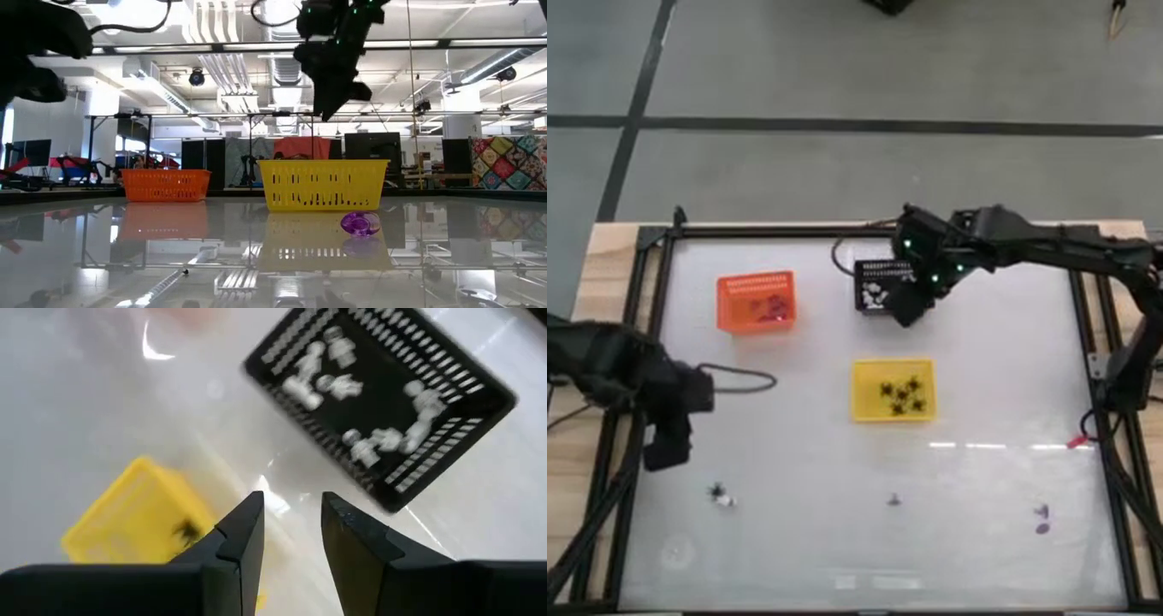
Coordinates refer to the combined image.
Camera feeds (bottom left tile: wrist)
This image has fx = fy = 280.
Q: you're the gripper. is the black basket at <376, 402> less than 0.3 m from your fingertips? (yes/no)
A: Yes
